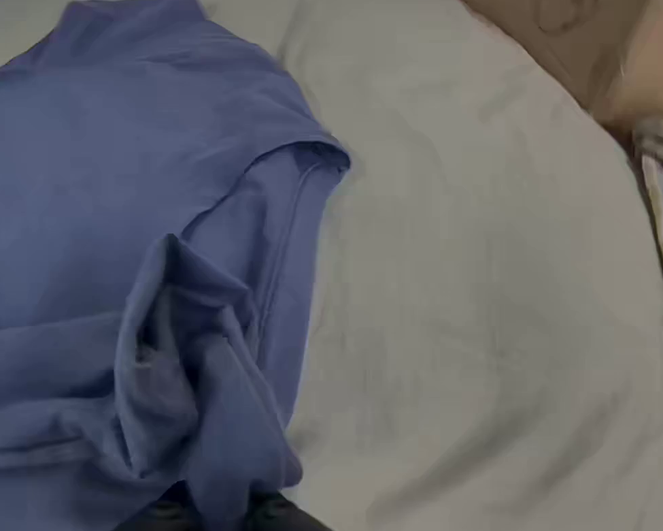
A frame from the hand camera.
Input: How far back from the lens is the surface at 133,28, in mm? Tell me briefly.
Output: From the viewpoint of this photo, the surface at 133,28 is 288mm away.
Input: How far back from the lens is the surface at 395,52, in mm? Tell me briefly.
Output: From the viewpoint of this photo, the surface at 395,52 is 342mm away.
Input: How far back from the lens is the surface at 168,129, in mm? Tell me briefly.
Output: From the viewpoint of this photo, the surface at 168,129 is 217mm away.
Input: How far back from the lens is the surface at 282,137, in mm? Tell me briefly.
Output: From the viewpoint of this photo, the surface at 282,137 is 217mm away.
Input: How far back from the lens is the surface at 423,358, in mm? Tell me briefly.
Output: From the viewpoint of this photo, the surface at 423,358 is 157mm away.
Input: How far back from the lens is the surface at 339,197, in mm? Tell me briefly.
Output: From the viewpoint of this photo, the surface at 339,197 is 199mm away.
